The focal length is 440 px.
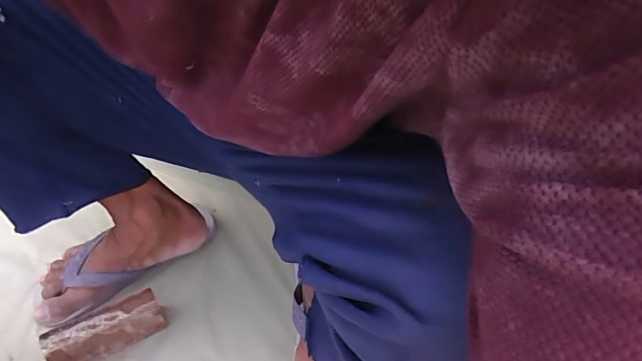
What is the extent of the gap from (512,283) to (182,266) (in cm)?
54.3

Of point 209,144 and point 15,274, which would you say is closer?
point 209,144

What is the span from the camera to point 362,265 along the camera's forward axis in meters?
0.20

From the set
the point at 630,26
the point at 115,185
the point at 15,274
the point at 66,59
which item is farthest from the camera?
the point at 15,274

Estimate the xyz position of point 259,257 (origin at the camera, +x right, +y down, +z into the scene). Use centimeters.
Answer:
(-8.8, 10.9, 62.1)

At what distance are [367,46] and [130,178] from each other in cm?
43.3

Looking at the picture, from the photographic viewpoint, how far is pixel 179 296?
0.56m

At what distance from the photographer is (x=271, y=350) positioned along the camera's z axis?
0.52 m

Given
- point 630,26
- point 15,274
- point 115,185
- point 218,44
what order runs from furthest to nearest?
point 15,274 > point 115,185 > point 218,44 > point 630,26

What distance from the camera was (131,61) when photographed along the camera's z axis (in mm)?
261

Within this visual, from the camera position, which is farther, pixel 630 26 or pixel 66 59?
pixel 66 59

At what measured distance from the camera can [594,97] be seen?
95mm

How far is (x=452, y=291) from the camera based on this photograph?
143 mm

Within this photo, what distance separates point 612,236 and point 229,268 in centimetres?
55.2

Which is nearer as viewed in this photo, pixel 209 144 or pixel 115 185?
pixel 209 144

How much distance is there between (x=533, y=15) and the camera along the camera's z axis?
0.331 ft

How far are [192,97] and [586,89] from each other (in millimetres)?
268

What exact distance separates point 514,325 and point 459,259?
4.1cm

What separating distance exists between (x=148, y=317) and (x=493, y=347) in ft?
1.52

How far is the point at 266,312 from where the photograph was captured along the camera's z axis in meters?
0.56

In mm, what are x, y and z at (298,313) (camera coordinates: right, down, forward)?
(-27, 152, 502)

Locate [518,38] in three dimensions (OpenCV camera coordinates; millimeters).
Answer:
(45, -33, 105)

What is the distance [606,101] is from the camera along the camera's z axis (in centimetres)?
9.3
